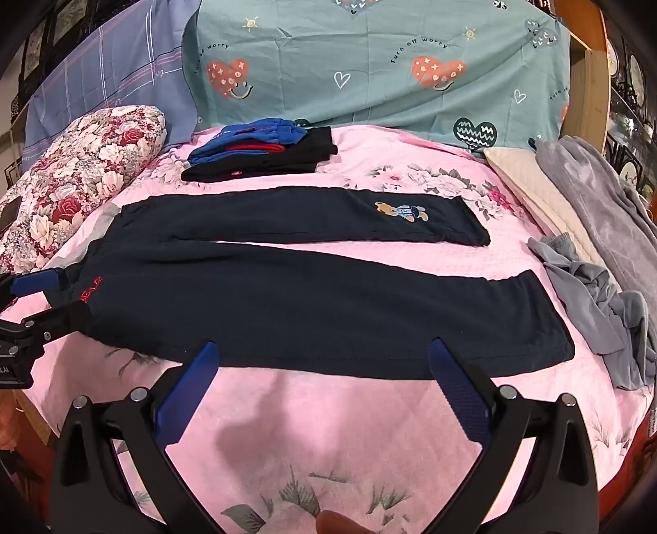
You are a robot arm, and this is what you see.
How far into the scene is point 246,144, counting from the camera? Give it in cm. 45.0 cm
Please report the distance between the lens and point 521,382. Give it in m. 0.151 m
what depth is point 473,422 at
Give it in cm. 6.5 cm
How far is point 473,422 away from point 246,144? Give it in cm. 53.4 cm
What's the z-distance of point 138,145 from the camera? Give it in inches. 19.0 in
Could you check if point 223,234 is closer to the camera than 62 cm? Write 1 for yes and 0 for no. 1
